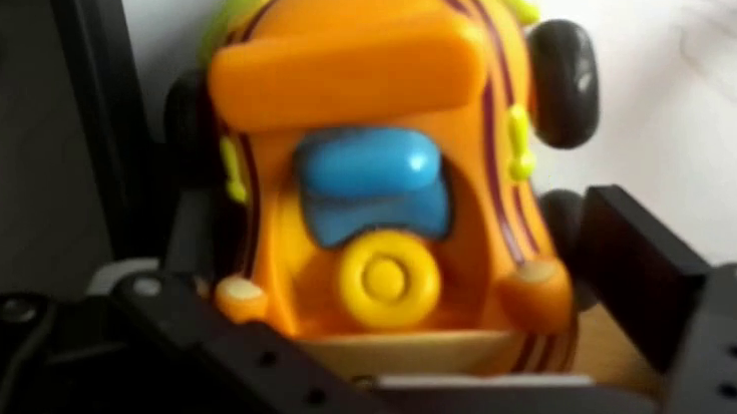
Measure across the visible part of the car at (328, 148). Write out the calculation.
Real size ≈ 8.3 cm
Opposite edges: (175, 152), (580, 144)
Size in pixels = √((580 - 175)² + (152 - 144)²) = 405 px
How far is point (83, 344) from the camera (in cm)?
11.2
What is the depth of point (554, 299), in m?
0.131
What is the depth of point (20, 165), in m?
0.220
